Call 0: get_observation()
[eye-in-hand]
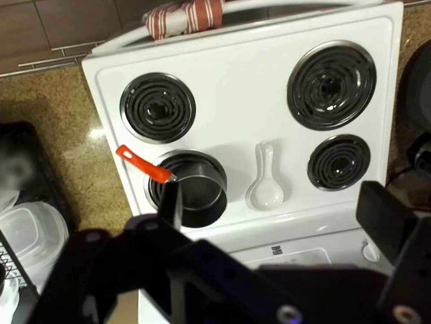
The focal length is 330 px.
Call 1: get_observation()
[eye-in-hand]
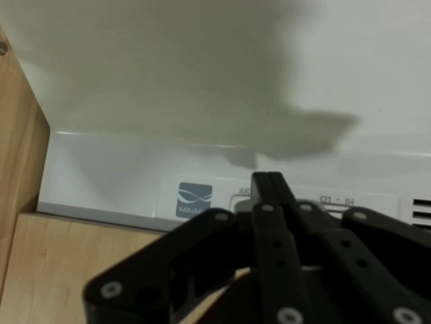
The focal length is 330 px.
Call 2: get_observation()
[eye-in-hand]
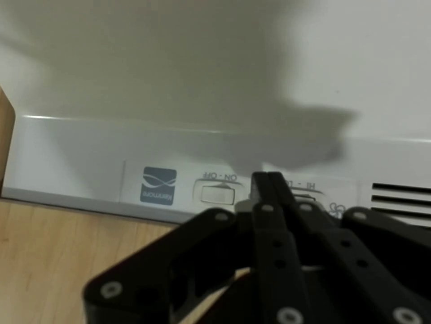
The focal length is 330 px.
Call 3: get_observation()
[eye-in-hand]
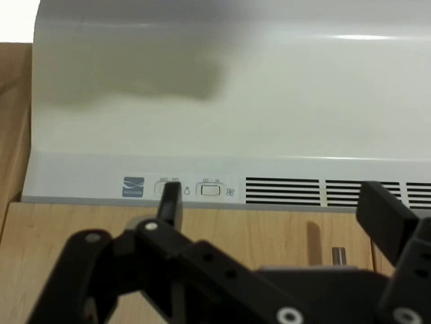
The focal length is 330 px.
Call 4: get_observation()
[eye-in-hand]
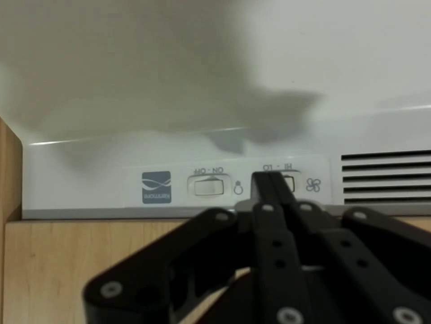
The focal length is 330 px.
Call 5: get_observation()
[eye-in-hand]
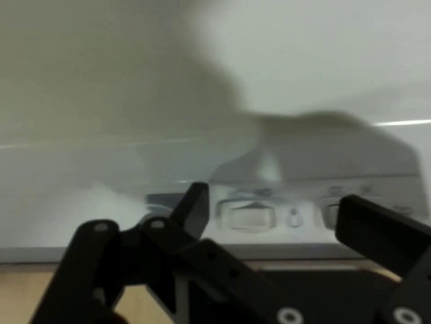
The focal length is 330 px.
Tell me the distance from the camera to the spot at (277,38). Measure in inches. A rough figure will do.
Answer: ~4 in
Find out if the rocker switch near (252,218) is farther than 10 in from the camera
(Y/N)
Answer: N
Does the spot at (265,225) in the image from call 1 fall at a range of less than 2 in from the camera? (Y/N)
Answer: N
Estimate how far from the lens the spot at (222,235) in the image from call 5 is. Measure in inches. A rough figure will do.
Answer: ~6 in
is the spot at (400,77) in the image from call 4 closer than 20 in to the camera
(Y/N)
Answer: Y
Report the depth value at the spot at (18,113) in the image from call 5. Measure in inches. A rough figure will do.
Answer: ~6 in
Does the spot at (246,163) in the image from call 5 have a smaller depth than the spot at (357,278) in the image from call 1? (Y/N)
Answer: N
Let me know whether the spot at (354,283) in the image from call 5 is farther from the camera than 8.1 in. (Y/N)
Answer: N
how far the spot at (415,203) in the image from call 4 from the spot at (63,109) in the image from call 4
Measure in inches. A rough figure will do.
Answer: ~9 in
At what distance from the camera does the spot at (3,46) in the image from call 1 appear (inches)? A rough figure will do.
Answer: ~10 in
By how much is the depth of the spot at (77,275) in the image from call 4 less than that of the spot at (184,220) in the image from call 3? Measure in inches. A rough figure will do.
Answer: 4 in
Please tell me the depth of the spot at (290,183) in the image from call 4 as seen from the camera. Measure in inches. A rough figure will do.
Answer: ~8 in
